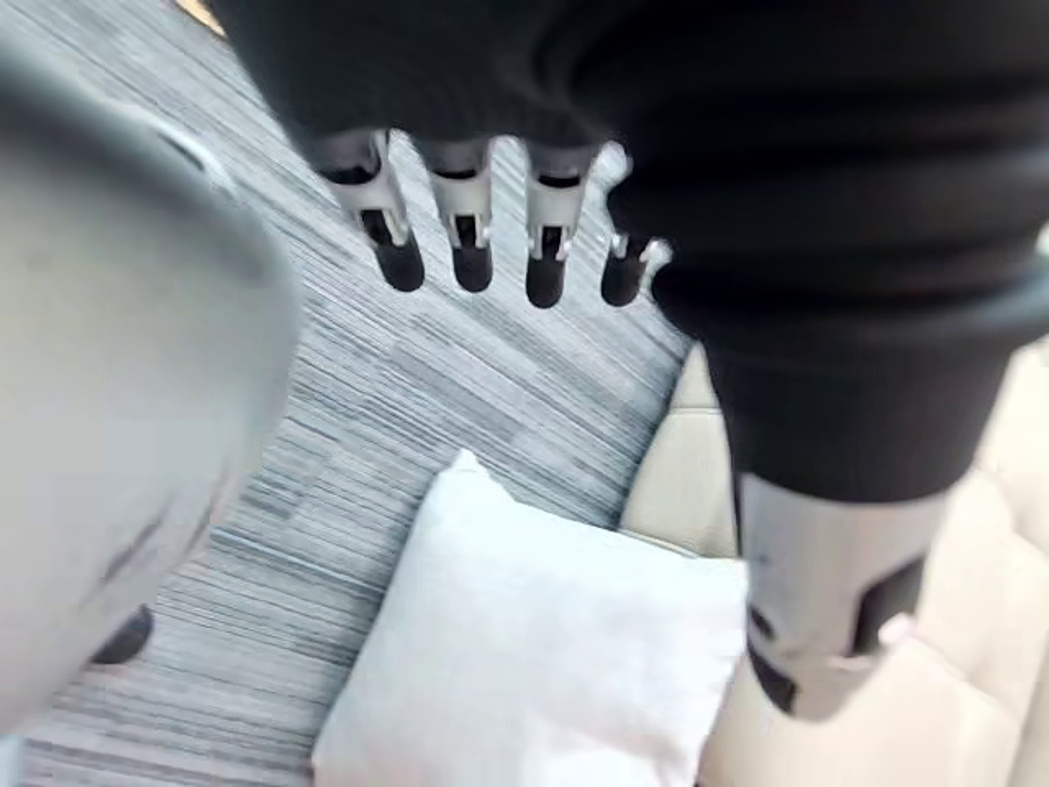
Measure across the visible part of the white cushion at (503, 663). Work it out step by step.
Real span ≈ 31.0 cm
Endpoints: (381, 614), (702, 744)
Span in pixels = √((702 - 381)² + (744 - 614)²) = 346 px
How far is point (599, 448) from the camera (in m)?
0.69
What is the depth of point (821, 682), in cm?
8.5
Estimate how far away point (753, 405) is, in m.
0.06
